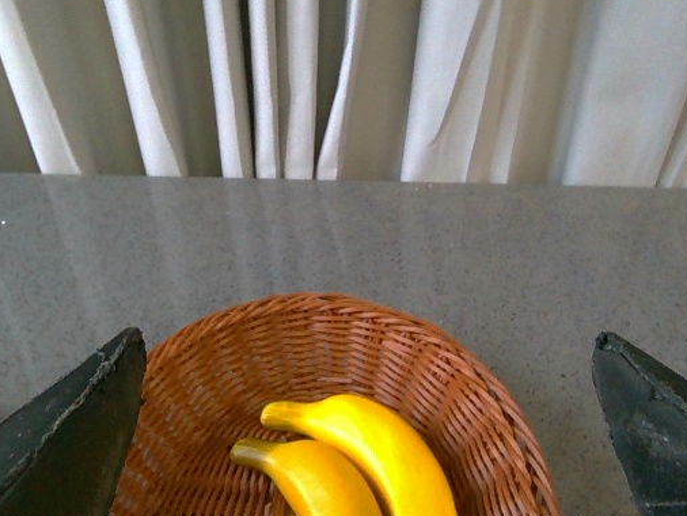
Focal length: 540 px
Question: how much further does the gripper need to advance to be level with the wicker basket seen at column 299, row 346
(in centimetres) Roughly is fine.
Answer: roughly 20 cm

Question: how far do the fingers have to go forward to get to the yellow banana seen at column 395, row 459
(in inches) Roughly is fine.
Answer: roughly 4 in

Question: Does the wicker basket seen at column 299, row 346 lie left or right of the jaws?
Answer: left

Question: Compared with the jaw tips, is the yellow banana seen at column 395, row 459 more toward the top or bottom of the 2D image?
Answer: bottom

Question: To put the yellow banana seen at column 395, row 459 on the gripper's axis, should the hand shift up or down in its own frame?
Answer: down

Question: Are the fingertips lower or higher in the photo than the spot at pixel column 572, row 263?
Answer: lower

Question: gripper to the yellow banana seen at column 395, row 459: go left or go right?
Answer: right

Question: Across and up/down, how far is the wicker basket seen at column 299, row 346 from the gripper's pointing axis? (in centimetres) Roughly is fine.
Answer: left 3 cm and down 18 cm

